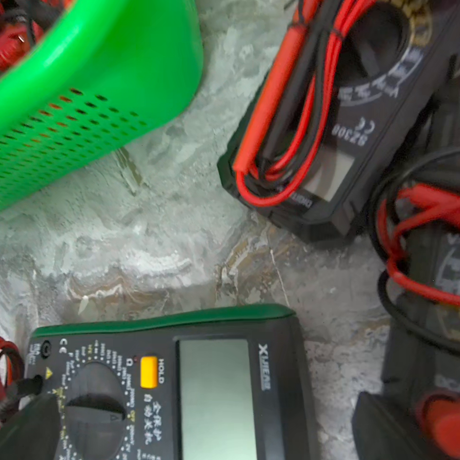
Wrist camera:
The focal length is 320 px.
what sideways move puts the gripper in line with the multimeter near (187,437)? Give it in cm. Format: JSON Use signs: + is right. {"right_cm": -1.0}
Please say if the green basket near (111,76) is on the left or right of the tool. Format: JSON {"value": "left"}
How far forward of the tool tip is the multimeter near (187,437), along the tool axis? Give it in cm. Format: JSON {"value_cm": 2.3}
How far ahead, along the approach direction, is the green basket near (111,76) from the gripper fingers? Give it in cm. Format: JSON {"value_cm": 10.1}
